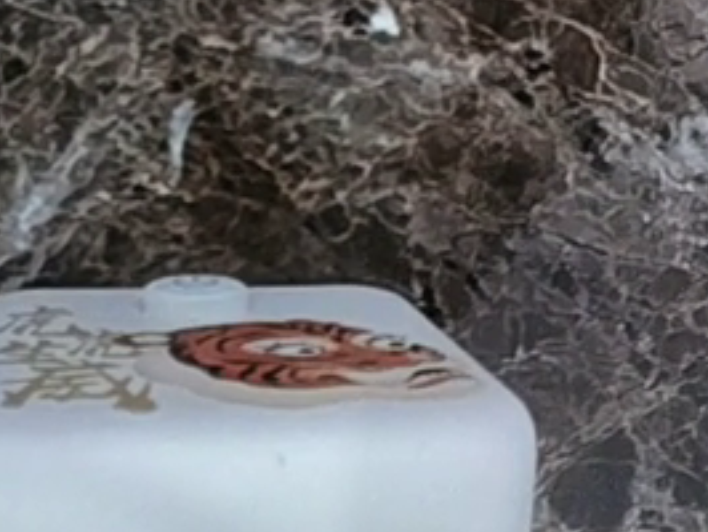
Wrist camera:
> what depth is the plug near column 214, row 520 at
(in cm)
About 6.7 cm.
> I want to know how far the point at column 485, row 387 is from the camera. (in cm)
About 7.8 cm.
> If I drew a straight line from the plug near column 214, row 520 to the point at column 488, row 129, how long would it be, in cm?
About 7.6 cm.
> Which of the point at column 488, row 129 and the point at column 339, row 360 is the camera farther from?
The point at column 488, row 129.
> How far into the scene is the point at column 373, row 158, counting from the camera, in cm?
About 12.3 cm.
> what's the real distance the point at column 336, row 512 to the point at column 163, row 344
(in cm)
About 2.8 cm.
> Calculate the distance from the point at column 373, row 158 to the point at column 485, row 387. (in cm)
About 5.2 cm.
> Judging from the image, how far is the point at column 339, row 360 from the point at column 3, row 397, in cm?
About 3.0 cm.
